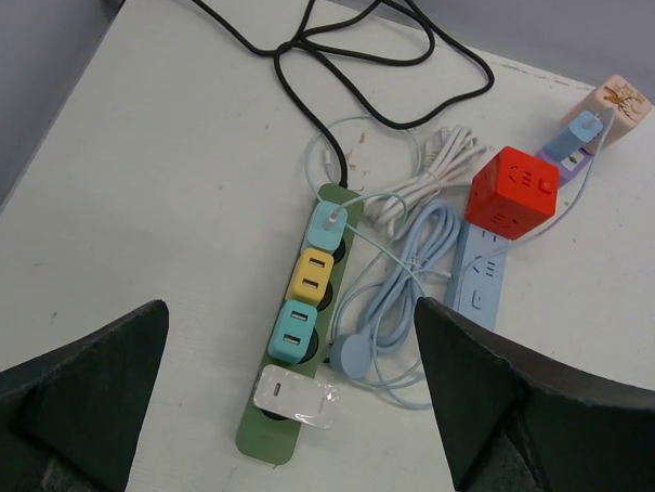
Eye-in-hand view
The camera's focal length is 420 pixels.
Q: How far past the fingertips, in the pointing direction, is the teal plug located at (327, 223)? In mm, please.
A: about 151mm
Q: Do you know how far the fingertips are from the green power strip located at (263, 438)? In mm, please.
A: about 218mm
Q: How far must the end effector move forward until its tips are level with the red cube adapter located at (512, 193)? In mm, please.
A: about 198mm
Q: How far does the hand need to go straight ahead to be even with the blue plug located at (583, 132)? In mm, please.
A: about 294mm
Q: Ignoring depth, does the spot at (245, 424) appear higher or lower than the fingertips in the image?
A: lower
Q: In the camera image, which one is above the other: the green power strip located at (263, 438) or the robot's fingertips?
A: the robot's fingertips
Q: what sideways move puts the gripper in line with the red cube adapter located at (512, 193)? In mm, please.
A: right by 187mm
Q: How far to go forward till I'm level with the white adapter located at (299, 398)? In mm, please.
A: about 25mm
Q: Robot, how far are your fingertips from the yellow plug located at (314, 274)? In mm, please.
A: about 177mm
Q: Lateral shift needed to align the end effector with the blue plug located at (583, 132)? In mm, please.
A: right by 294mm
